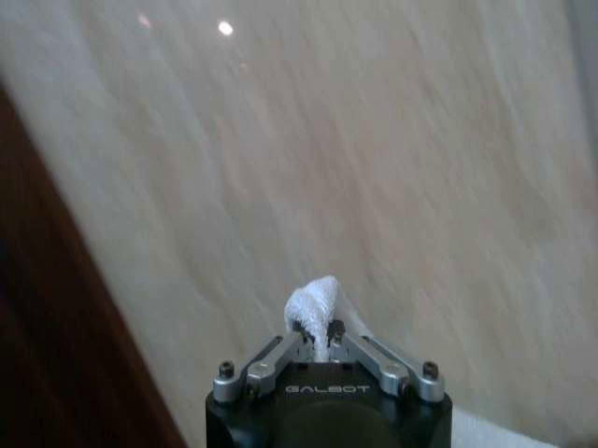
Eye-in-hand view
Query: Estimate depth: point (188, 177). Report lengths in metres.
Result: Around 0.289 metres
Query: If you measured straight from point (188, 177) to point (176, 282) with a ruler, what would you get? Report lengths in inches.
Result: Around 3.1 inches
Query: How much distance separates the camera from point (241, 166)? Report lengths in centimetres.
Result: Around 28.8 centimetres
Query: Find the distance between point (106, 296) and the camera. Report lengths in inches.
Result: Around 11.7 inches
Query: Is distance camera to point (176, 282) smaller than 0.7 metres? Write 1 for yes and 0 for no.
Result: 1
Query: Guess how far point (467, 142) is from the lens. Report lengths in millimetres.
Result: Around 283 millimetres
